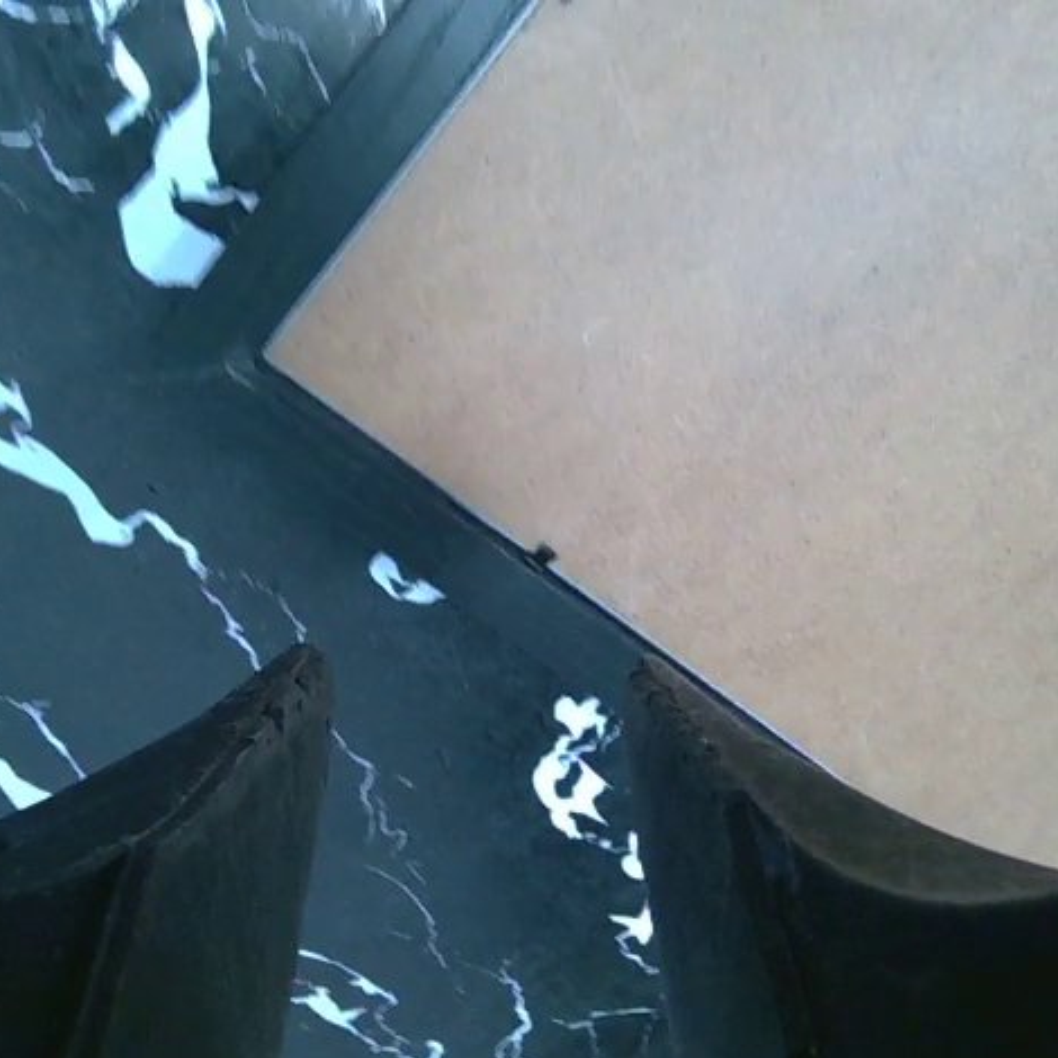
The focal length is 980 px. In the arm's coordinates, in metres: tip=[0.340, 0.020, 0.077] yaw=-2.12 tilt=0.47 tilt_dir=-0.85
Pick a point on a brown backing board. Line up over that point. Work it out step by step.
Brown backing board: at (908, 316)
Going straight down, the gripper lands at: (434, 519)
Error right in the picture ≈ 0.095 m
Error up in the picture ≈ 0.040 m
Picture right, in the arm's axes = (cos(yaw), sin(yaw)) = (cos(-2.12), sin(-2.12)) = (-0.522, -0.853)
Picture up, in the arm's axes = (-sin(yaw), cos(yaw)) = (0.853, -0.522)
Move = error right * picture right + error up * picture up = 0.095 * (-0.522, -0.853) + 0.040 * (0.853, -0.522) = (-0.015, -0.102) m
Target = tip + move = (0.340, 0.020) + (-0.015, -0.102) = (0.325, -0.082) m
Distance to move = sqrt((-0.015)^2 + (-0.102)^2) = 0.103 m
Lined up already (within 0.02 m)? 0.103 >= 0.02, so no
